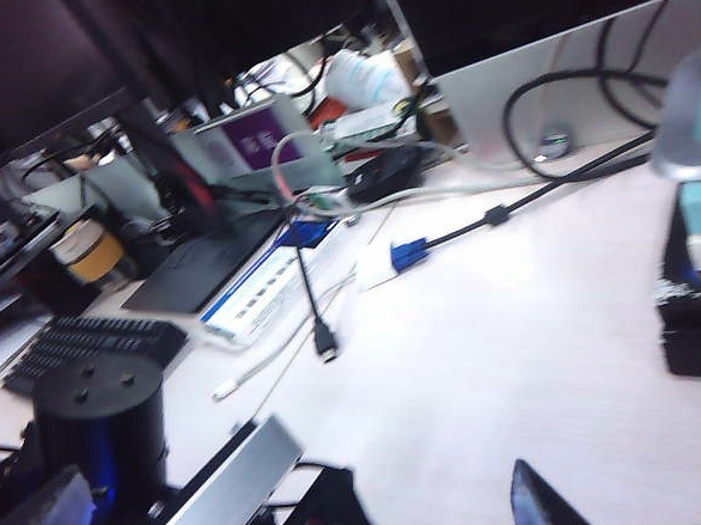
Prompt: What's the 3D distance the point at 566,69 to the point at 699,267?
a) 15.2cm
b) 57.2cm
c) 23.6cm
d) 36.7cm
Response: c)

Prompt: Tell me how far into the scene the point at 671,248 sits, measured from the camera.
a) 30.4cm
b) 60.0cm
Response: a)

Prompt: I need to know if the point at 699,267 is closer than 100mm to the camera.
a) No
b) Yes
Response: a)

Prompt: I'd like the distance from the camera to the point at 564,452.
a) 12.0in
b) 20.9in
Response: a)

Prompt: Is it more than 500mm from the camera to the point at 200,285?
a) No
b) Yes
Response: b)

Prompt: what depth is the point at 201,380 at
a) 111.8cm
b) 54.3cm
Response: b)

